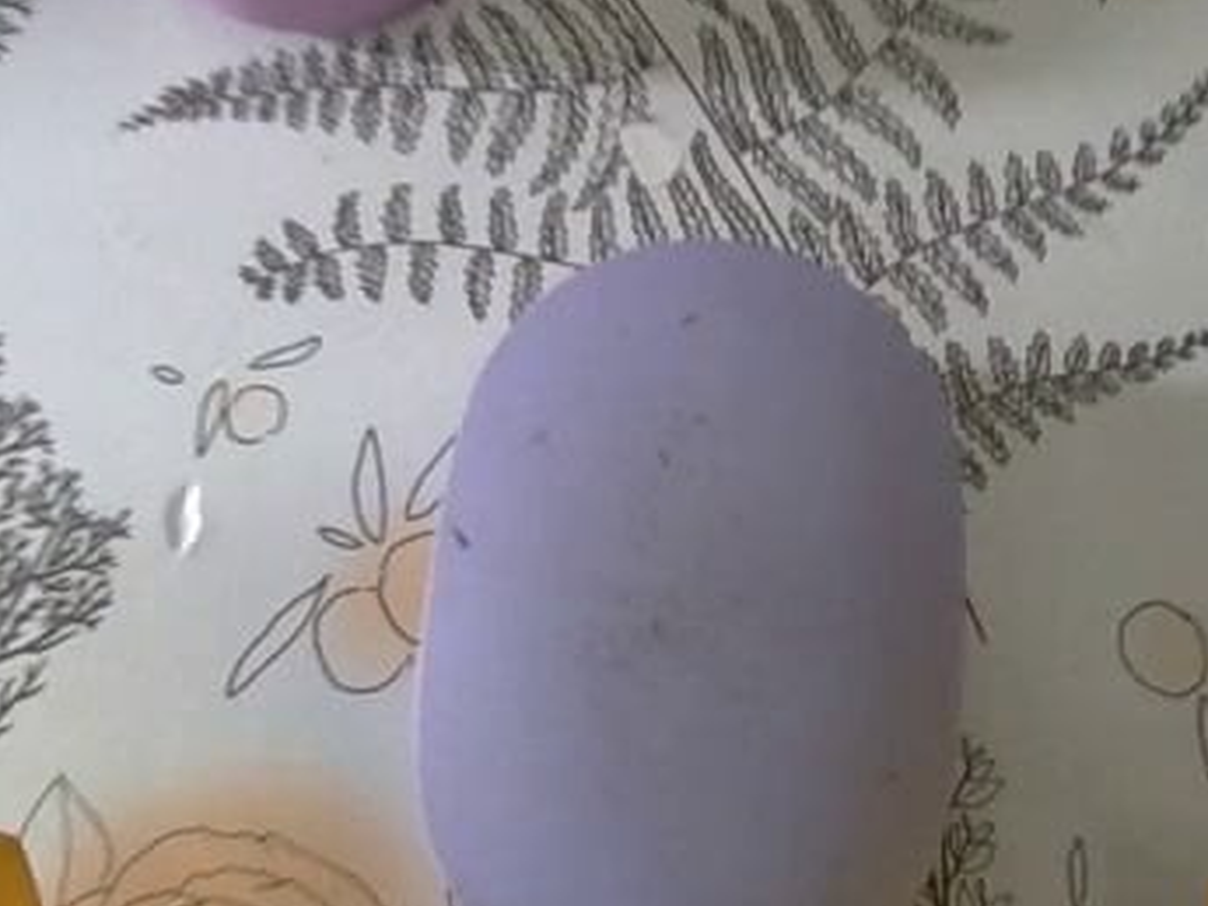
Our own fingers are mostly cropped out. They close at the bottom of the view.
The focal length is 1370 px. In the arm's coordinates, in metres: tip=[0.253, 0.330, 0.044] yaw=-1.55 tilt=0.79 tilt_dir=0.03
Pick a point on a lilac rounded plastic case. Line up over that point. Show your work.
Lilac rounded plastic case: at (691, 620)
Where the gripper would land: (629, 893)
Gap right in the image ~ 0.004 m
Gap up in the image ~ 0.018 m
Image right, in the arm's axes = (cos(yaw), sin(yaw)) = (cos(-1.55), sin(-1.55)) = (0.021, -1.000)
Image up, in the arm's axes = (-sin(yaw), cos(yaw)) = (1.000, 0.021)
Move = gap right * image right + gap up * image up = 0.004 * (0.021, -1.000) + 0.018 * (1.000, 0.021) = (0.018, -0.004) m
Goal = tip + move = (0.253, 0.330) + (0.018, -0.004) = (0.271, 0.326) m
Length of the move = sqrt(0.018**2 + (-0.004)**2) = 0.018 m
Lined up to begin with (within 0.02 m)? 0.018 < 0.02, so yes
